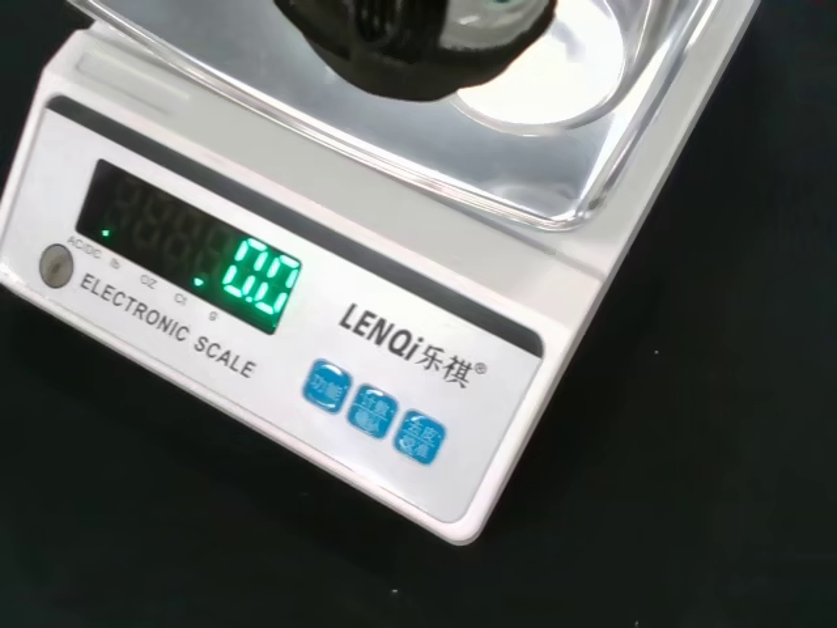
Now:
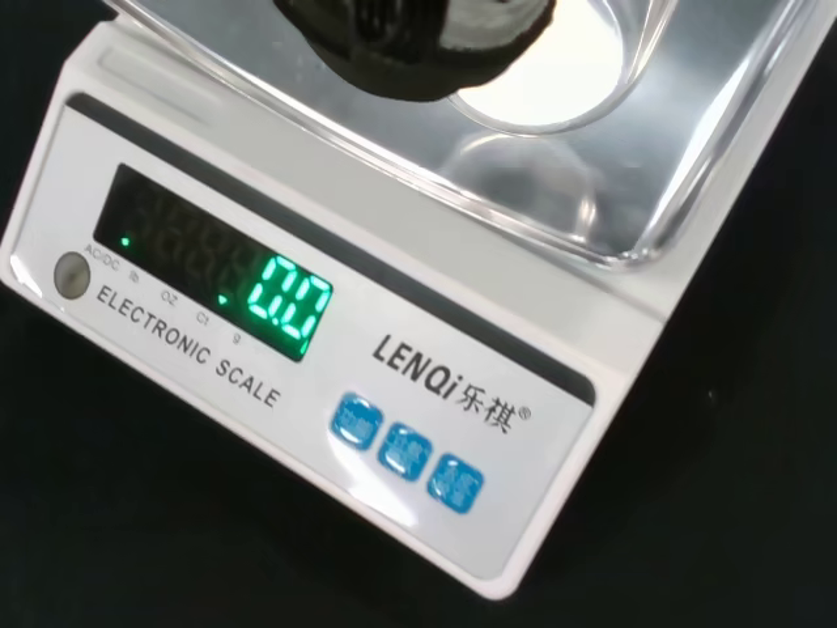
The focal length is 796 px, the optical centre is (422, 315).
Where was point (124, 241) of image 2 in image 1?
[105, 232]
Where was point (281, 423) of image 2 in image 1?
[257, 391]
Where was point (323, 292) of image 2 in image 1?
[293, 269]
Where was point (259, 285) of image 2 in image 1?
[233, 267]
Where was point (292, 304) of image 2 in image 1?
[264, 282]
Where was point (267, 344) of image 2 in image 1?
[242, 320]
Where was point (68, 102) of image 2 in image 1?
[48, 105]
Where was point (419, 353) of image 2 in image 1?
[382, 319]
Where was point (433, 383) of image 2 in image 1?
[396, 346]
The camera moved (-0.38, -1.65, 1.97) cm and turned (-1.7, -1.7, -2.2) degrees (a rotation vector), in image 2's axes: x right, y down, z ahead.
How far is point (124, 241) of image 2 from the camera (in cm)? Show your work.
Same point in image 1: (105, 232)
Lens distortion: small
Corrected for the turn = (105, 232) rotated by (1.7, 1.7, 2.2) degrees = (135, 198)
Shift in y = 198 − 241 = -43 px
Pixels from centre = 198 − 315 = -117 px
Depth = (focal length × move down − pixels from centre × move ahead) ÷ shift = (796 × (-1.65) − (-117) × 1.97) ÷ (-43) = (-1313.4 − (-230.49)) ÷ (-43) = -1082.91 ÷ (-43) = 25.2 cm
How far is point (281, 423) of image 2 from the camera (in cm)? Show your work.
Same point in image 1: (257, 391)
Lens distortion: small
Corrected for the turn = (257, 391) rotated by (1.7, 1.7, 2.2) degrees = (280, 361)
Shift in y = 361 − 423 = -62 px
Pixels from centre = 361 − 315 = 46 px
Depth = (focal length × move down − pixels from centre × move ahead) ÷ shift = (796 × (-1.65) − 46 × 1.97) ÷ (-62) = (-1313.4 − 90.62) ÷ (-62) = -1404.02 ÷ (-62) = 22.6 cm
